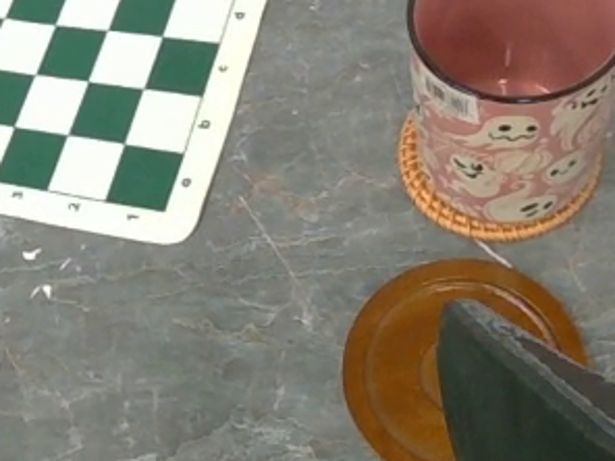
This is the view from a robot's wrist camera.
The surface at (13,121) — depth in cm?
approximately 52.5 centimetres

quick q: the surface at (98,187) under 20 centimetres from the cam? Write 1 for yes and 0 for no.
0

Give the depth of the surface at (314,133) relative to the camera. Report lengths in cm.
approximately 49.1 centimetres

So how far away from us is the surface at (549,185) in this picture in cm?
approximately 40.7 centimetres

